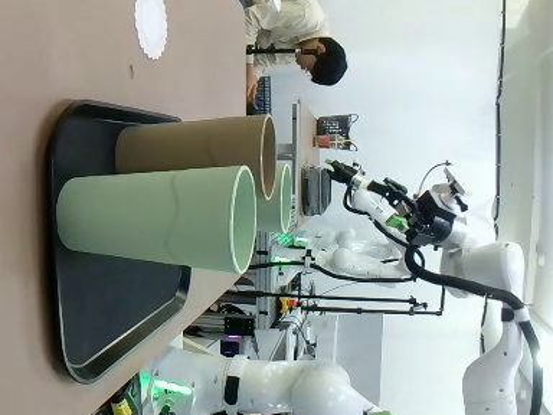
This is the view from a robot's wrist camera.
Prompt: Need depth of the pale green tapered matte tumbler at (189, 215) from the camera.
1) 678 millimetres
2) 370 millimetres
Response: 2

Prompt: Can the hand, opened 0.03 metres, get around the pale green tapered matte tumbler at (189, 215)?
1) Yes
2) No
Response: 2

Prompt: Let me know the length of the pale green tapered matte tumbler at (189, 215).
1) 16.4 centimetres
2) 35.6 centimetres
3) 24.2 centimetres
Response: 1

